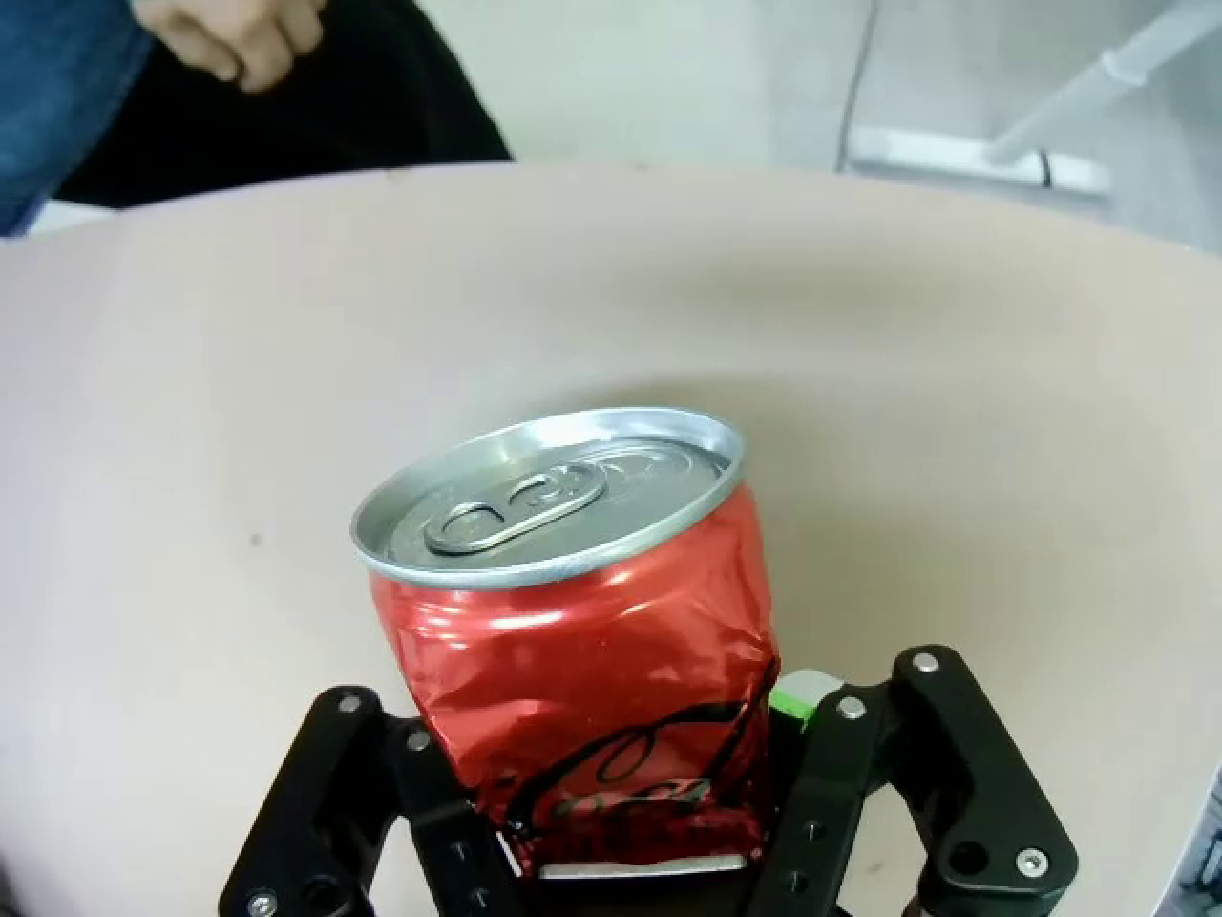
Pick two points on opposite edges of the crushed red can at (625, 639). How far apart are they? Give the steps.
Actual span ≈ 5.5 cm
Opposite edges: (403, 674), (768, 618)
Span in pixels = sqrt((768 - 403)^2 + (674 - 618)^2) = 369 px
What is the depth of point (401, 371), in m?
0.17
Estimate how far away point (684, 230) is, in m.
0.16
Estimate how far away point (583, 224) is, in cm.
16.1
